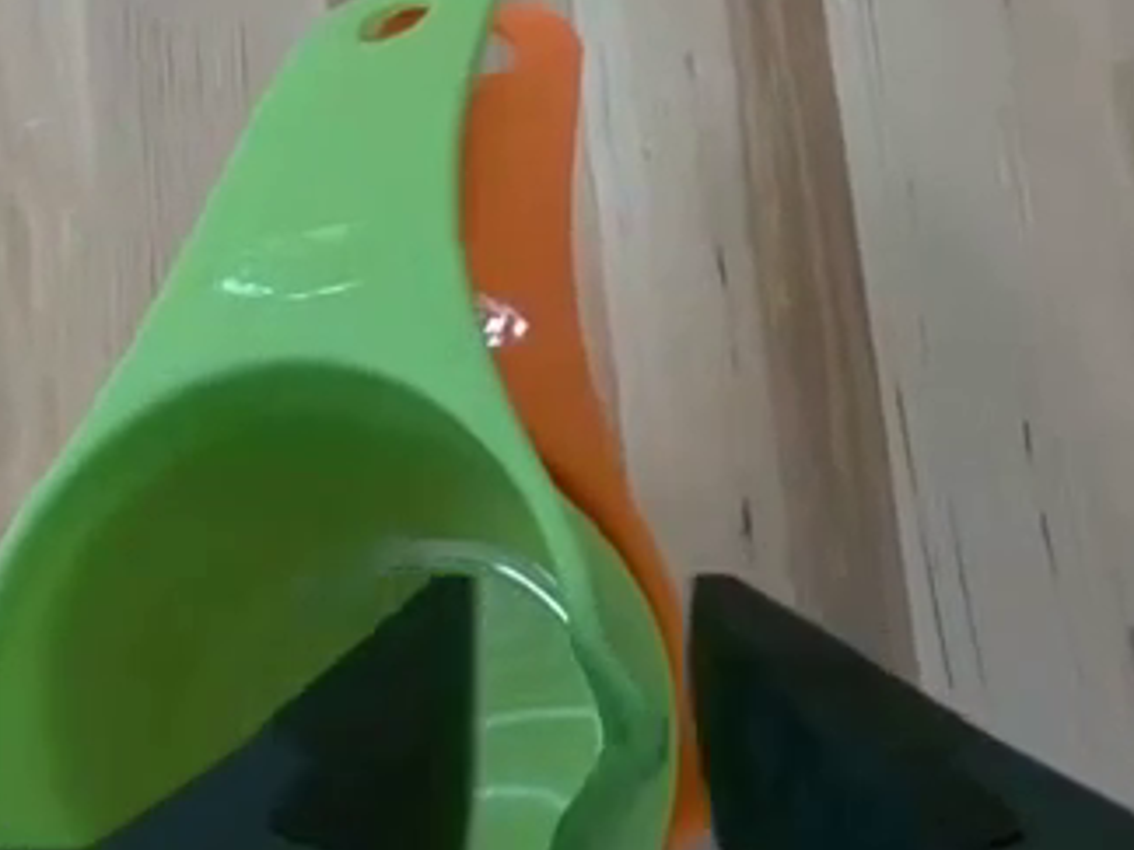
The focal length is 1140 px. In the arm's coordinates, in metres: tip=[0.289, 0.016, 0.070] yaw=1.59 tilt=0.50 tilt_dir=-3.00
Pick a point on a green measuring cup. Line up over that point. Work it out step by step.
Green measuring cup: at (295, 470)
Going straight down, the gripper lands at: (591, 619)
Offset right in the image ≈ -0.034 m
Offset up in the image ≈ 0.018 m
Image right, in the arm's axes = (cos(yaw), sin(yaw)) = (cos(1.59), sin(1.59)) = (-0.019, 1.000)
Image up, in the arm's axes = (-sin(yaw), cos(yaw)) = (-1.000, -0.019)
Move = offset right × image right + offset up × image up = -0.034 × (-0.019, 1.000) + 0.018 × (-1.000, -0.019) = (-0.017, -0.034) m
Target = tip + move = (0.289, 0.016) + (-0.017, -0.034) = (0.272, -0.018) m
Distance to move = √((-0.017)² + (-0.034)²) = 0.038 m
Lined up to begin with (within 0.02 m)? 0.038 ≥ 0.02, so no
